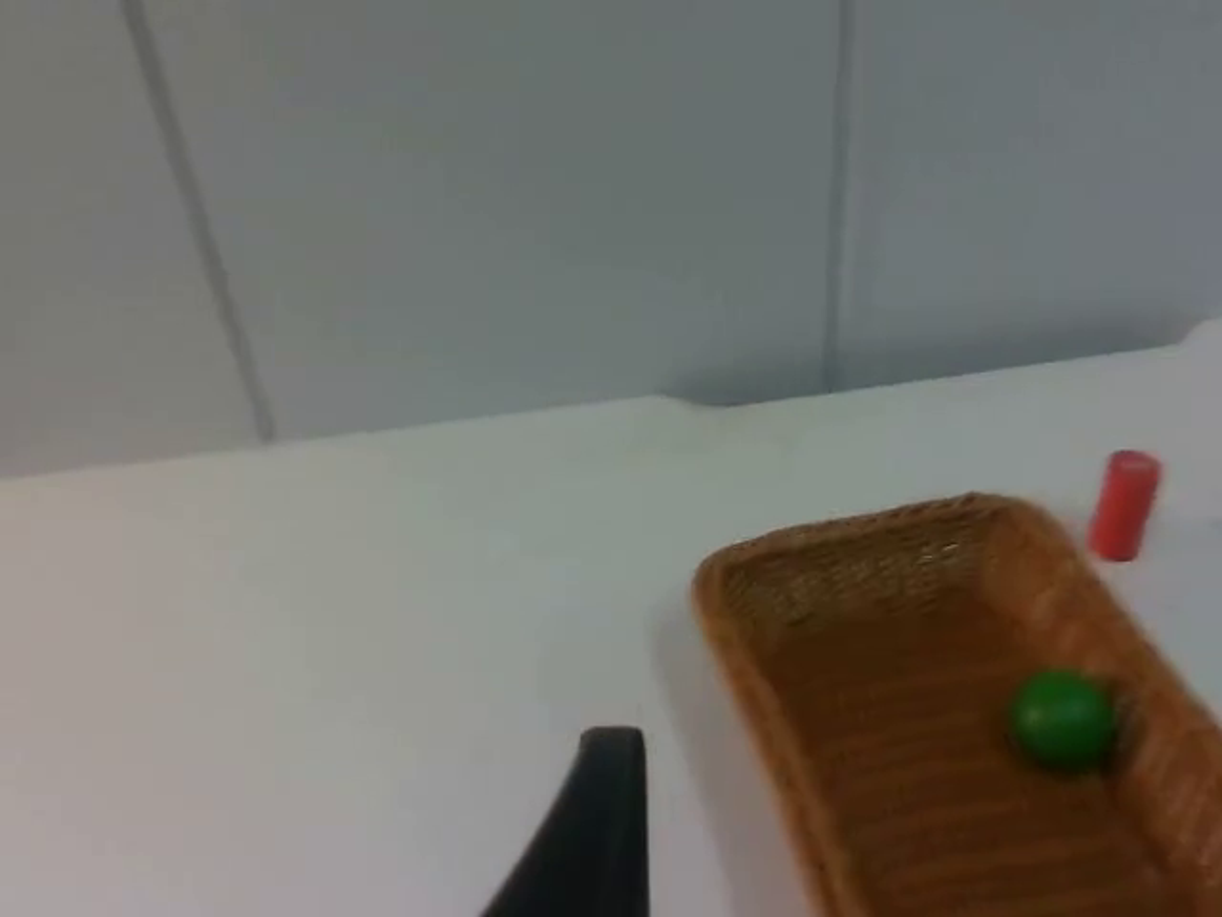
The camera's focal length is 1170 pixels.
Q: Is the width of the ball at x=1062, y=719 above 79 mm?
A: No
Q: Please tell me the depth of the ball at x=1062, y=719 as seen from the camera. I need it in millimeters.
A: 532 mm
